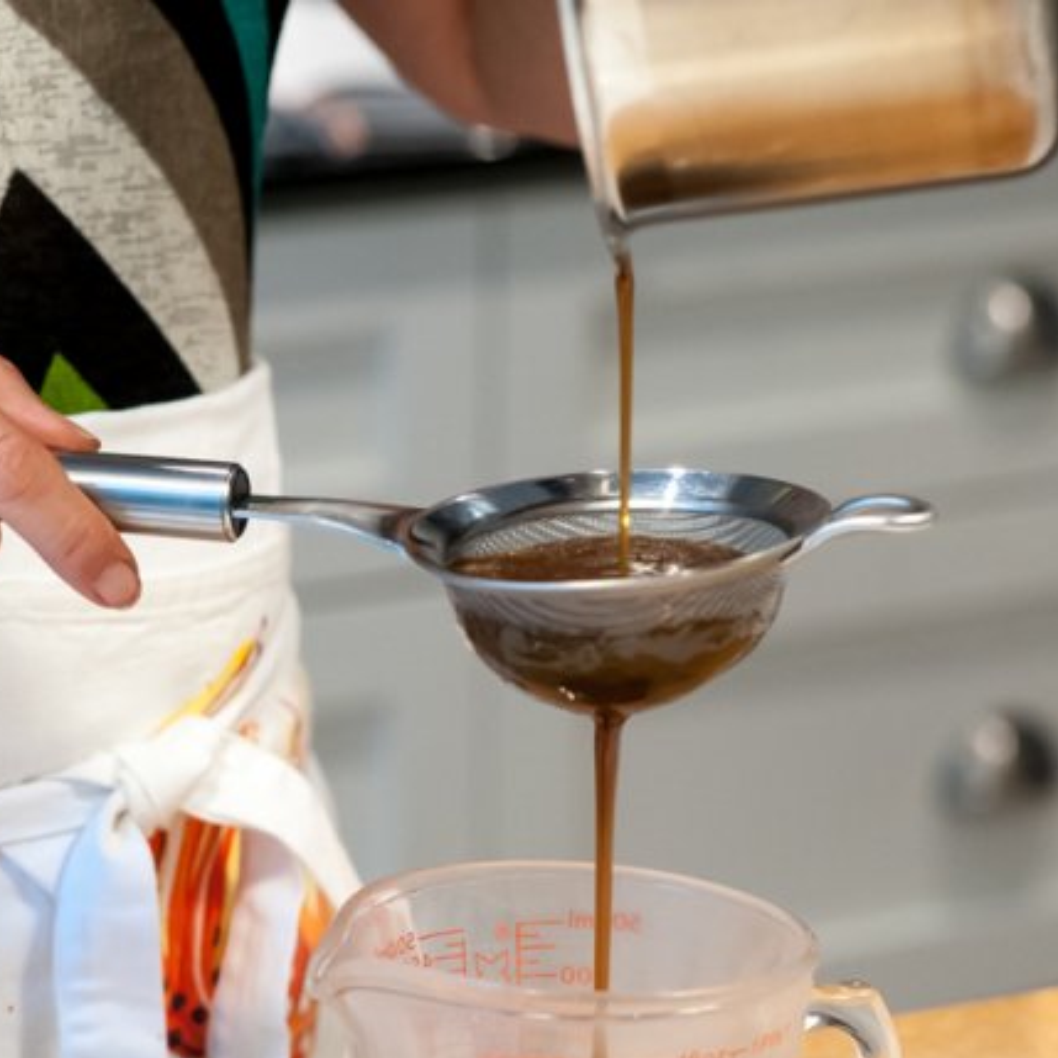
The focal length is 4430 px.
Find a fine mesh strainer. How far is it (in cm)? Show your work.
Pixel: (551, 514)
Edge pixels: (77, 484), (928, 521)
Apparent size = √((928 - 77)² + (521 - 484)²) = 852 px
Physical size ≈ 20.5 cm
Distance = focal length · physical size / apparent size = 4430 · 20.5 / 852 = 106.6 cm
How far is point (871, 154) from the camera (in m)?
1.05
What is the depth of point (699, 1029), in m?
0.98
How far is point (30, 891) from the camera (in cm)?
123.7
